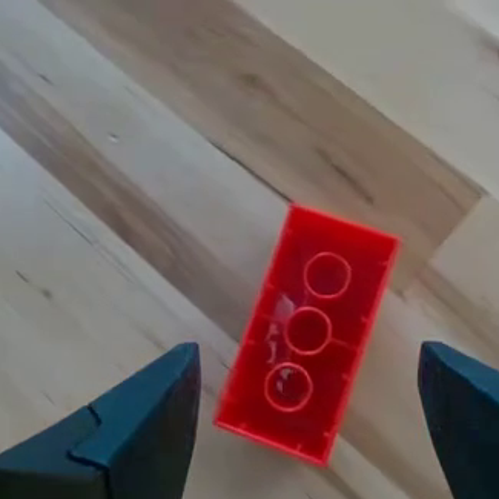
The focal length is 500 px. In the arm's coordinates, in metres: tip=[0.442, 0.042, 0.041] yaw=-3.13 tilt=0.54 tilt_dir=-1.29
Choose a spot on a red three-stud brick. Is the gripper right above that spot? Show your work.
Red three-stud brick: pixel (307, 333)
Where the gripper would land: (322, 361)
Error right in the picture ≈ -0.004 m
Error up in the picture ≈ 0.008 m
Picture right, in the arm's axes = (cos(yaw), sin(yaw)) = (cos(-3.13), sin(-3.13)) = (-1.000, -0.012)
Picture up, in the arm's axes = (-sin(yaw), cos(yaw)) = (0.012, -1.000)
Move = error right × picture right + error up × picture up = -0.004 × (-1.000, -0.012) + 0.008 × (0.012, -1.000) = (0.004, -0.008) m
New position = tip + move = (0.442, 0.042) + (0.004, -0.008) = (0.446, 0.034) m
Distance to move = √(0.004² + (-0.008)²) = 0.009 m
Lined up (within 0.02 m)? 0.009 < 0.02, so yes
